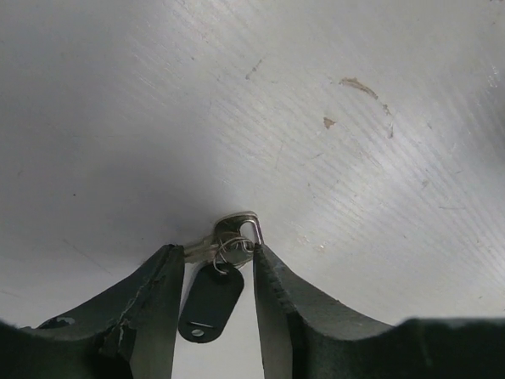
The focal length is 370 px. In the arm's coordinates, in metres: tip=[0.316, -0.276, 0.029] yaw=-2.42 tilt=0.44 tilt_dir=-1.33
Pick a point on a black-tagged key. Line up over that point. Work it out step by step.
Black-tagged key: pixel (238, 231)
Spot straight below the gripper: (213, 243)
Offset right in the image ≈ 0.010 m
Offset up in the image ≈ 0.004 m
Image right, in the arm's axes = (cos(yaw), sin(yaw)) = (cos(-2.42), sin(-2.42)) = (-0.751, -0.661)
Image up, in the arm's axes = (-sin(yaw), cos(yaw)) = (0.661, -0.751)
Move = offset right · image right + offset up · image up = 0.010 · (-0.751, -0.661) + 0.004 · (0.661, -0.751) = (-0.005, -0.010) m
New position = tip + move = (0.316, -0.276) + (-0.005, -0.010) = (0.311, -0.286) m
Length of the move = √((-0.005)² + (-0.010)²) = 0.011 m
Lined up before moving (within 0.02 m)? 0.011 < 0.02, so yes
